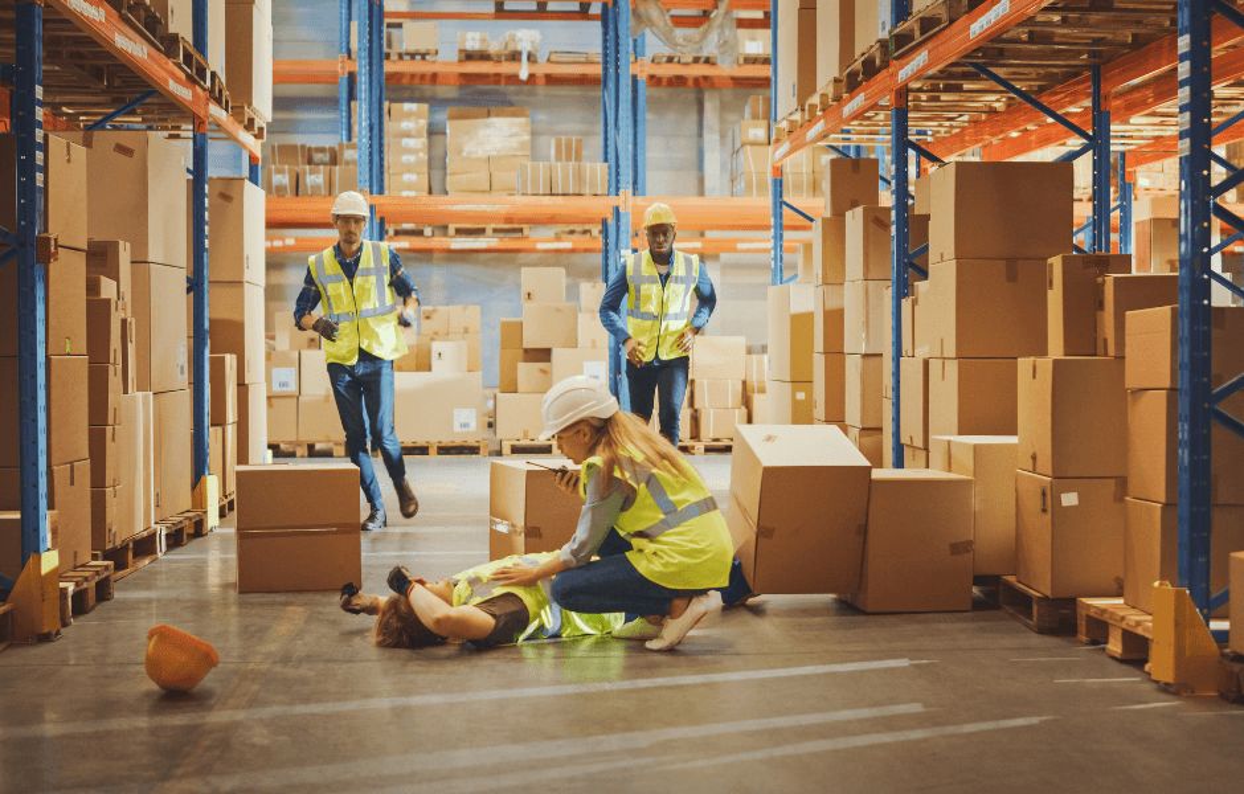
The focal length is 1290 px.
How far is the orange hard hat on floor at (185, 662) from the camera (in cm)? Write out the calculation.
Opposite edges: (144, 658), (219, 658)
True size ≈ 24.0 cm
Apparent size = 219 - 144 = 75 px
Distance = focal length × true size / apparent size = 1290 × 24.0 / 75 = 412.8 cm
